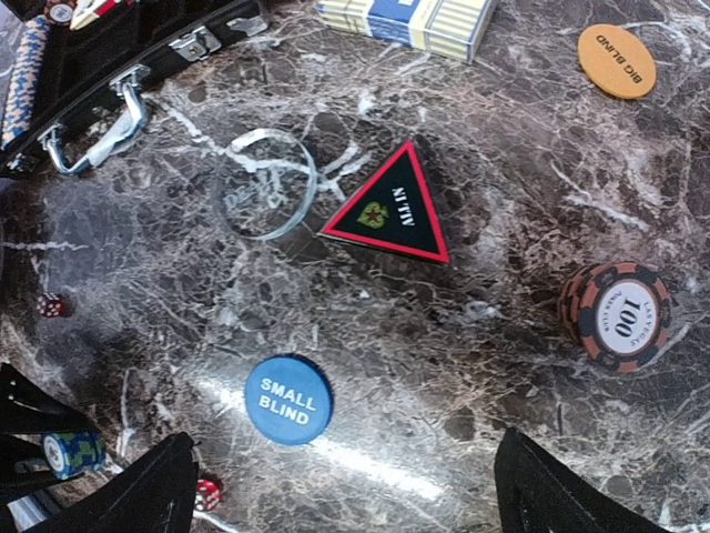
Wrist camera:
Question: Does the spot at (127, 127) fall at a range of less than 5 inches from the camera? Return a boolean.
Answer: false

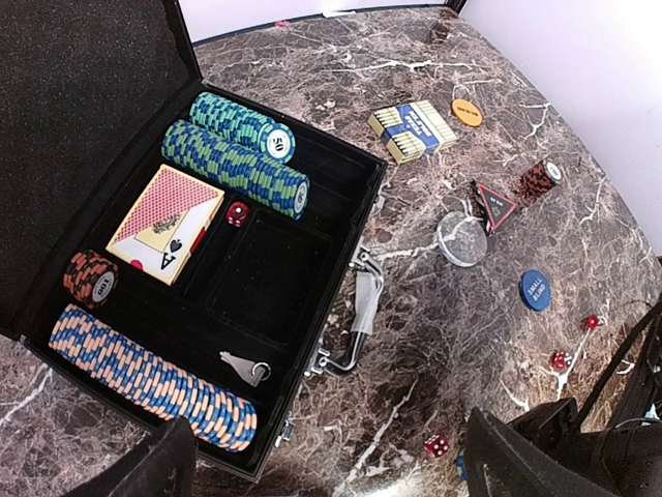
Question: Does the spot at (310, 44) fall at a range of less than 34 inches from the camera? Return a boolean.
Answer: true

